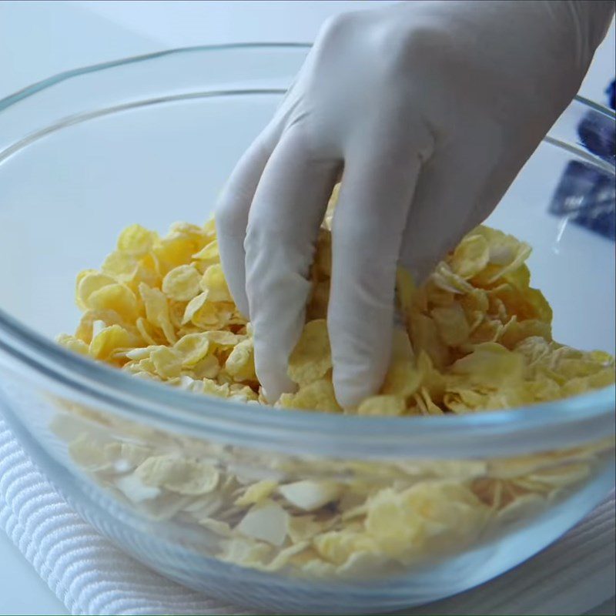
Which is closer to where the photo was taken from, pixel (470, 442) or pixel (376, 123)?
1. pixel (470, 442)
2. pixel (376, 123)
1. pixel (470, 442)
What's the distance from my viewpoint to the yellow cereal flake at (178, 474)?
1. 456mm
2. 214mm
1. 456mm
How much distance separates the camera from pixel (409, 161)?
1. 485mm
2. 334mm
1. 485mm
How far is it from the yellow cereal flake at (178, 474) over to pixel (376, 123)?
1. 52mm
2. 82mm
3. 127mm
3. 127mm
